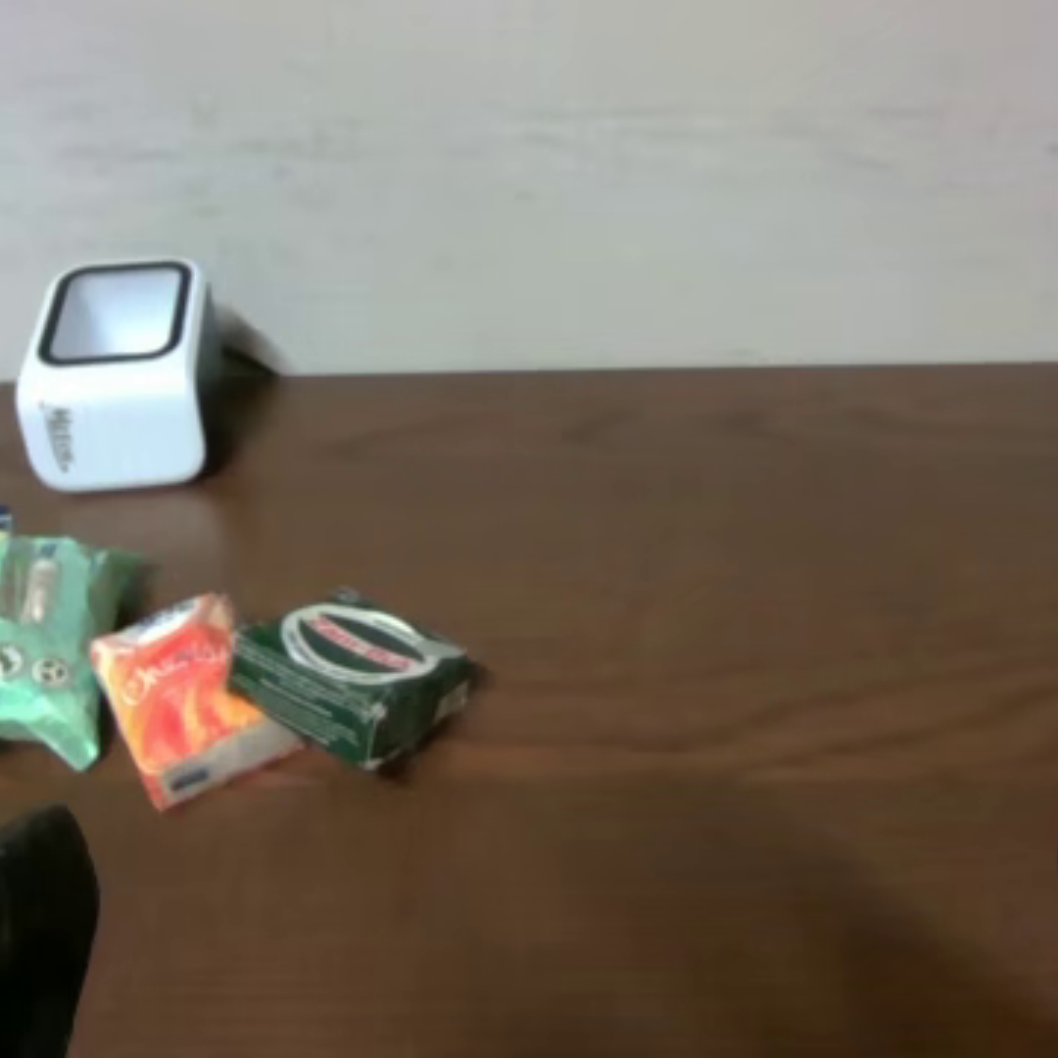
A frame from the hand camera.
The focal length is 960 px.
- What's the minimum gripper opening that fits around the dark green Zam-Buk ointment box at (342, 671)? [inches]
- Approximately 2.8 inches
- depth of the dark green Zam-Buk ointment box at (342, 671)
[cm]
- Approximately 31.3 centimeters
